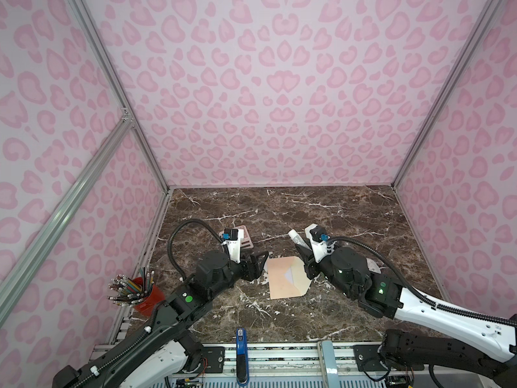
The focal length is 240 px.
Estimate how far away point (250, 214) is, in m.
1.120
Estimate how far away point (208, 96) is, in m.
0.928
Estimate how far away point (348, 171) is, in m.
1.213
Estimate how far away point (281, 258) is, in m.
0.978
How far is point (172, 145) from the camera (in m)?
1.089
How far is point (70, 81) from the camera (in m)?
0.695
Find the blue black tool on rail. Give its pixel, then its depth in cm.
(241, 336), 75.6 cm
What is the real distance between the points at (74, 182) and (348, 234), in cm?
98.8
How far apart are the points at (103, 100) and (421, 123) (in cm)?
122.0
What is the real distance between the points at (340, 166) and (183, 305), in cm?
93.8
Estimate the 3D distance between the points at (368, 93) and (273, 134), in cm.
40.1
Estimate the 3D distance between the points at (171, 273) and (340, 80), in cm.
96.7
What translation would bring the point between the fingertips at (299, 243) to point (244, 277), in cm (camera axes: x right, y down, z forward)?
-15.7, 8.7, -5.0
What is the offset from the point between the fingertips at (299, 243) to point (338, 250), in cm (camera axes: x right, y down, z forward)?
6.5, -1.1, -17.5
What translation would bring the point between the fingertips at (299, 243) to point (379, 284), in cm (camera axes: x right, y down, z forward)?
15.0, 6.2, -18.4
